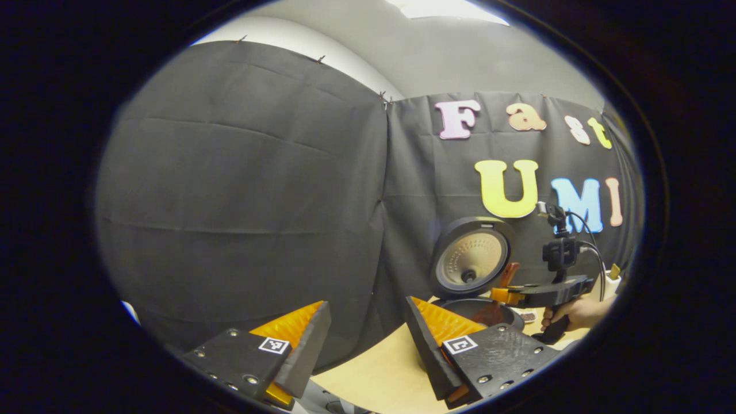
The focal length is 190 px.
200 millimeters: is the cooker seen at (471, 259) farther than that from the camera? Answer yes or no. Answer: Yes.
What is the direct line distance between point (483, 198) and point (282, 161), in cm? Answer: 92.2 centimeters.
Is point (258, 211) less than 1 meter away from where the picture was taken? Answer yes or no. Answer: Yes.
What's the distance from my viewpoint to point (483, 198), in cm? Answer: 77.6 centimeters.
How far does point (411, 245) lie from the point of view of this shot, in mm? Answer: 968 millimeters.
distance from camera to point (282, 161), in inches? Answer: 24.6 inches.
